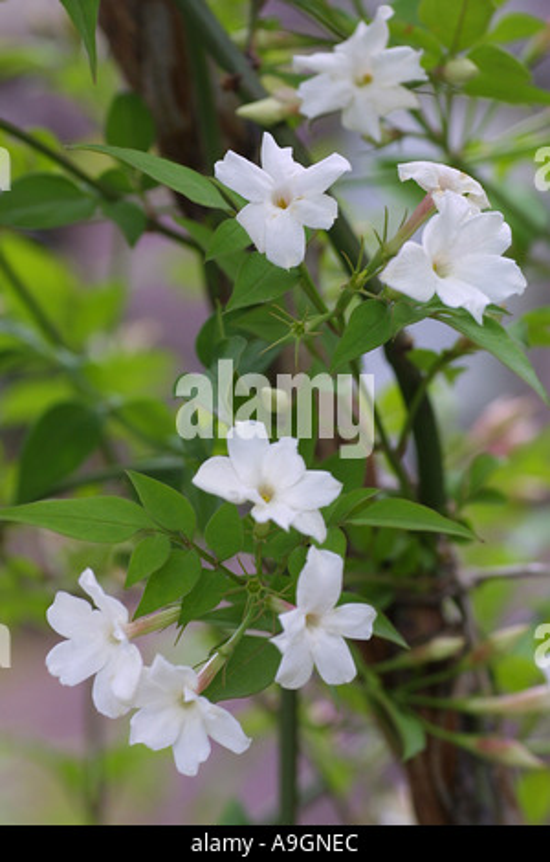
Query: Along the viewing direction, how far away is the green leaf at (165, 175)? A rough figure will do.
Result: 28 centimeters
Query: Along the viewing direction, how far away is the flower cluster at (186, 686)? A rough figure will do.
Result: 27 centimeters
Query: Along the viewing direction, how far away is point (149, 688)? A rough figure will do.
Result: 27 centimeters
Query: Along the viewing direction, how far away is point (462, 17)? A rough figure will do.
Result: 35 centimeters
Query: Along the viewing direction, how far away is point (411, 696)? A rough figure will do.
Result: 40 centimeters
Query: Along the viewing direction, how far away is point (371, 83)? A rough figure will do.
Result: 33 centimeters
